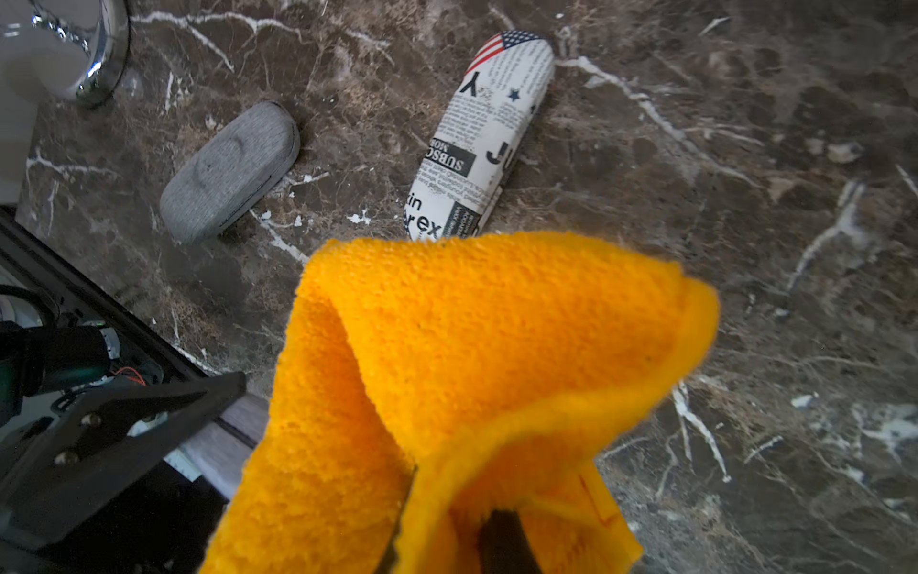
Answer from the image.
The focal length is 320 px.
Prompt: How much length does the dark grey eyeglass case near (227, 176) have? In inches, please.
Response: 6.4 in

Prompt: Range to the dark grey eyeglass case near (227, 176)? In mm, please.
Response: 291 mm

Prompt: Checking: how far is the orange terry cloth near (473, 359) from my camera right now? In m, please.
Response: 0.070 m

